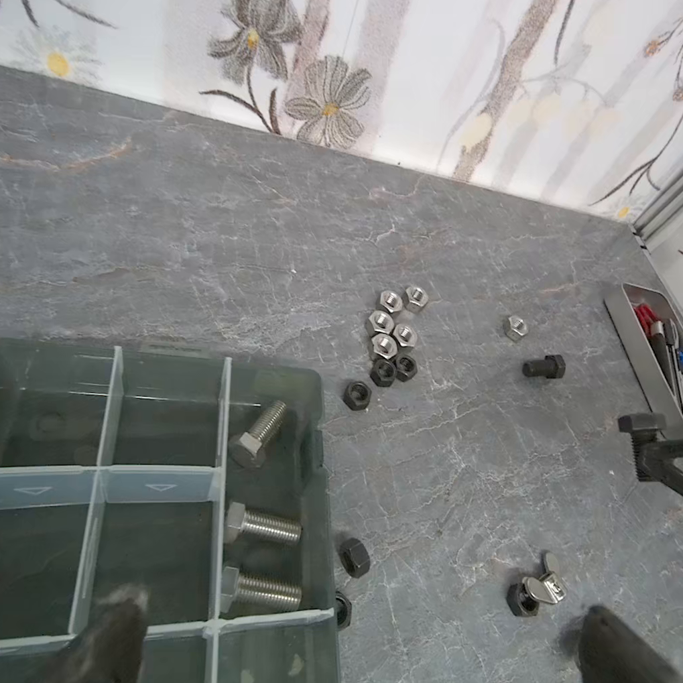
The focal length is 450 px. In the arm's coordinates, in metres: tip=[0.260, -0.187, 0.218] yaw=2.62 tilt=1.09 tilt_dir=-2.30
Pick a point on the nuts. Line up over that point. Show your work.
Nuts: at (385, 348)
Where the gripper would land: (219, 668)
Offset right in the image ≈ 0.110 m
Offset up in the image ≈ 0.234 m
Image right, in the arm's axes = (cos(yaw), sin(yaw)) = (cos(2.62), sin(2.62)) = (-0.867, 0.498)
Image up, in the arm's axes = (-sin(yaw), cos(yaw)) = (-0.498, -0.867)
Move = offset right * image right + offset up * image up = 0.110 * (-0.867, 0.498) + 0.234 * (-0.498, -0.867) = (-0.212, -0.148) m
New position = tip + move = (0.260, -0.187) + (-0.212, -0.148) = (0.048, -0.335) m
Length of the move = sqrt((-0.212)^2 + (-0.148)^2) = 0.259 m
Lined up to begin with (within 0.02 m)? 0.259 >= 0.02, so no
